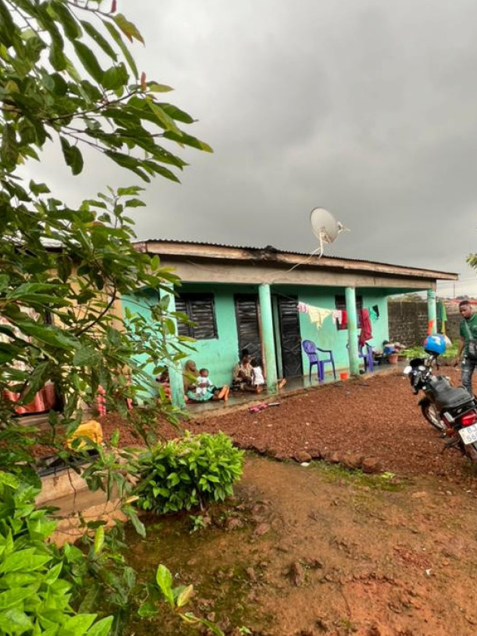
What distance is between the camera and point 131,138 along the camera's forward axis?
3.52ft

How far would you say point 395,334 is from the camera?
47.7 ft

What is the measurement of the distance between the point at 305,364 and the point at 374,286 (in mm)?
3183

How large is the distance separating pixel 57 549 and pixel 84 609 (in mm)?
293

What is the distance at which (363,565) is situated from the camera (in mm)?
2173

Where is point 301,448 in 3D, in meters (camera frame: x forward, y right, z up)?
(4.71, 0.90, -1.83)

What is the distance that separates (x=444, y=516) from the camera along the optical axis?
2639 mm

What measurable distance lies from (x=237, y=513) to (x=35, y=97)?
10.3 feet

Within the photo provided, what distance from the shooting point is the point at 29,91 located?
105 centimetres

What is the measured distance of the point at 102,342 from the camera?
128 cm

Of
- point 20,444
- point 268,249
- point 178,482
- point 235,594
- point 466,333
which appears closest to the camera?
point 20,444

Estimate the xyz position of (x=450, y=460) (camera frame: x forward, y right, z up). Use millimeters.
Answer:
(3672, 2457, -1658)

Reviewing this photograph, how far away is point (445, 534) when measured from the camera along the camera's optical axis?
240cm

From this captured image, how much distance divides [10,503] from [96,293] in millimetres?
749

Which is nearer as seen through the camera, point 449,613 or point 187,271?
point 449,613

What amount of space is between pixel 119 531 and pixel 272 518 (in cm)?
192

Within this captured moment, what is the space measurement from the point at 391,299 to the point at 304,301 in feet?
24.8

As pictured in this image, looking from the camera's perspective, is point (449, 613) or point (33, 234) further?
point (449, 613)

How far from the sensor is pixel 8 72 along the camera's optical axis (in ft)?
4.10

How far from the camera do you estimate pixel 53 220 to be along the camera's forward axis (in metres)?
1.28

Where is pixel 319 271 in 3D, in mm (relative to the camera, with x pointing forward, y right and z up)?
(8734, 2014, 1003)

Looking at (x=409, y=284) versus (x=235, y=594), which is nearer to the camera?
(x=235, y=594)

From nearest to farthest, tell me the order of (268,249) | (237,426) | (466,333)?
1. (466,333)
2. (237,426)
3. (268,249)
